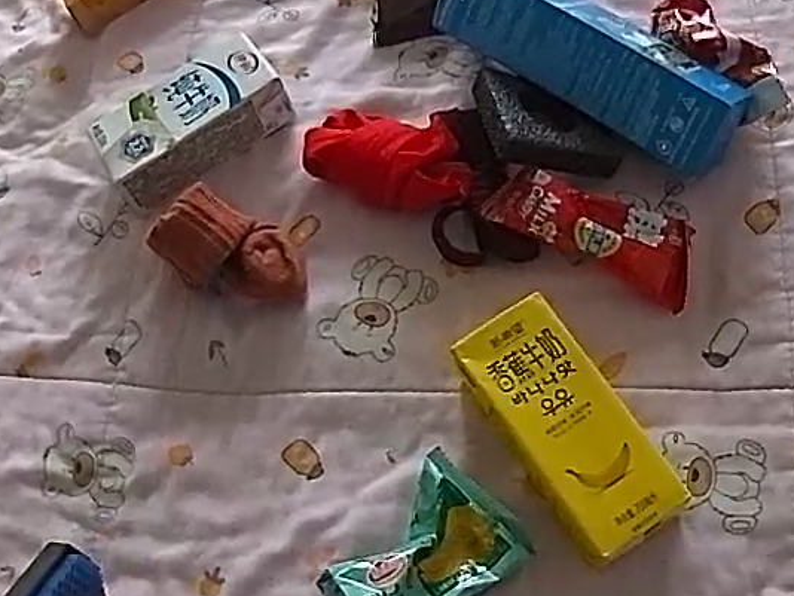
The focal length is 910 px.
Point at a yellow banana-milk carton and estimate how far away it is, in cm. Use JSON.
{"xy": [568, 428], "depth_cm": 39.4}
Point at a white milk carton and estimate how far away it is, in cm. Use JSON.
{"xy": [191, 116], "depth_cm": 49.1}
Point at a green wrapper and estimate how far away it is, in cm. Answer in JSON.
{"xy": [421, 562], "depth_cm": 39.0}
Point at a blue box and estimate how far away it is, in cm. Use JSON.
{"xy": [592, 60], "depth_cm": 46.3}
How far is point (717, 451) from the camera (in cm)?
41.9
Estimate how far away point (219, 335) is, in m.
0.469
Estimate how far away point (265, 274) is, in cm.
45.5
